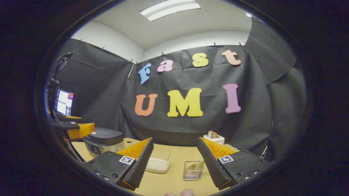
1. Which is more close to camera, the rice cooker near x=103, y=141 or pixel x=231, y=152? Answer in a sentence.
In the depth comparison of the rice cooker near x=103, y=141 and pixel x=231, y=152, the closer one is pixel x=231, y=152.
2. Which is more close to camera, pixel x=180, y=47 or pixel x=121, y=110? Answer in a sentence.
In the depth comparison of pixel x=180, y=47 and pixel x=121, y=110, the closer one is pixel x=121, y=110.
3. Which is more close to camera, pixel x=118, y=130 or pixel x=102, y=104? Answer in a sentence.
In the depth comparison of pixel x=118, y=130 and pixel x=102, y=104, the closer one is pixel x=102, y=104.
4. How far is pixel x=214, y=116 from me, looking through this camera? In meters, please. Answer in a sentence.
Along the camera's viewing axis, pixel x=214, y=116 is 0.700 m out.
